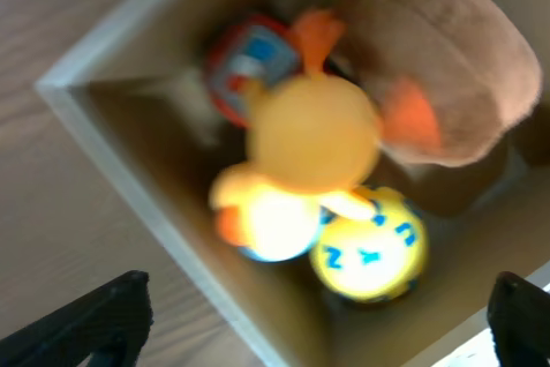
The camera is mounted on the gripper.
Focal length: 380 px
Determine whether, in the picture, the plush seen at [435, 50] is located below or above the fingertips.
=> Above
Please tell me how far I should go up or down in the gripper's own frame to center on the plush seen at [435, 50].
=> Up: 4.3 cm
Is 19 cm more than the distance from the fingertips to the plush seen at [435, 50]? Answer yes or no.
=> Yes
